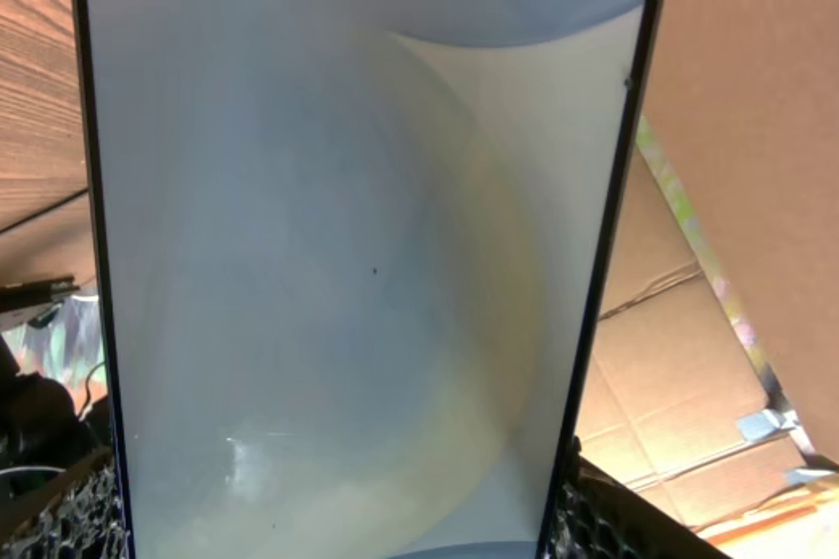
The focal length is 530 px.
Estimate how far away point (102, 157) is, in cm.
7.3
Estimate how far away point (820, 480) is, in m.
0.872
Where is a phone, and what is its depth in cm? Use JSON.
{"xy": [361, 152], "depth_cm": 7.4}
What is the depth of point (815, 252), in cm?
56.7
